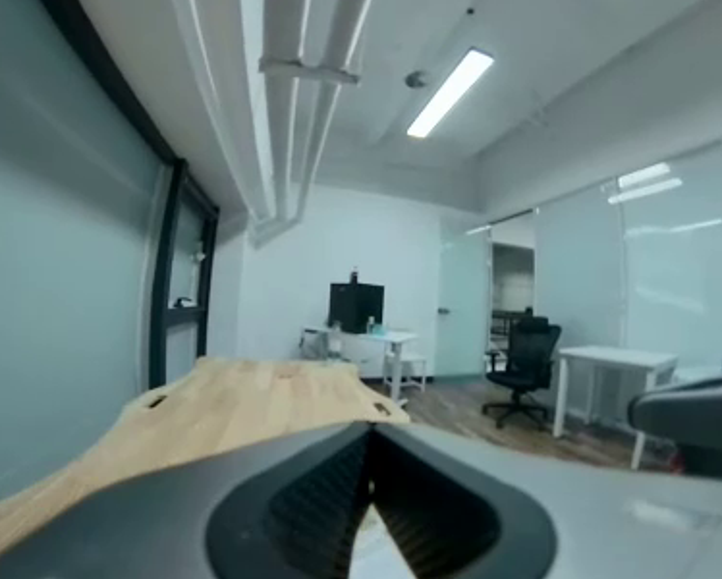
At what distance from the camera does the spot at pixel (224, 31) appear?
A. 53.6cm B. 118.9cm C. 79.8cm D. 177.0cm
C. 79.8cm
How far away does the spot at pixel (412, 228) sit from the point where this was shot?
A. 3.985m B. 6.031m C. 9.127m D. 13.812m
A. 3.985m
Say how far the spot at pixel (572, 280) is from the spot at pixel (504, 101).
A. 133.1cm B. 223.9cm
B. 223.9cm
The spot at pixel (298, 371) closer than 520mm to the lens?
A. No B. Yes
A. No
